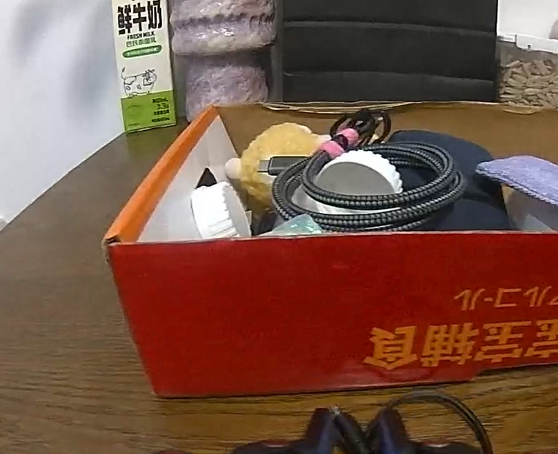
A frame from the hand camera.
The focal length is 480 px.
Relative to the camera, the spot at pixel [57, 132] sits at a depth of 764 millimetres.
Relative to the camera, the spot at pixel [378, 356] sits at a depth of 170 millimetres.
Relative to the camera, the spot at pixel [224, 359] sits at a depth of 173 millimetres.
